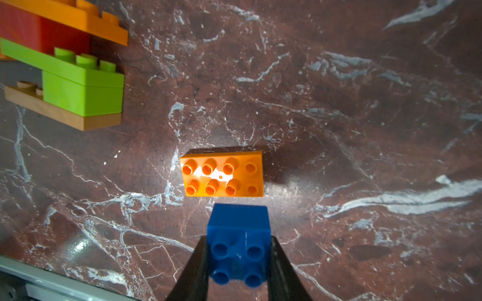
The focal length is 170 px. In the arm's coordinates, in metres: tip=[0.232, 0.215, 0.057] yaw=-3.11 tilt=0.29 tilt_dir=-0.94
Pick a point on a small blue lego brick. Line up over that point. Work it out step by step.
Small blue lego brick: pixel (239, 229)
Where the gripper would land: (237, 244)
Gap right in the image ≈ 0.003 m
Gap up in the image ≈ 0.016 m
Image right, in the arm's axes = (cos(yaw), sin(yaw)) = (cos(-3.11), sin(-3.11)) = (-1.000, -0.032)
Image up, in the arm's axes = (-sin(yaw), cos(yaw)) = (0.032, -1.000)
Move = gap right × image right + gap up × image up = 0.003 × (-1.000, -0.032) + 0.016 × (0.032, -1.000) = (-0.002, -0.016) m
New position = tip + move = (0.232, 0.215) + (-0.002, -0.016) = (0.230, 0.199) m
Length of the move = √((-0.002)² + (-0.016)²) = 0.016 m
Already lined up (within 0.02 m)? 0.016 < 0.02, so yes
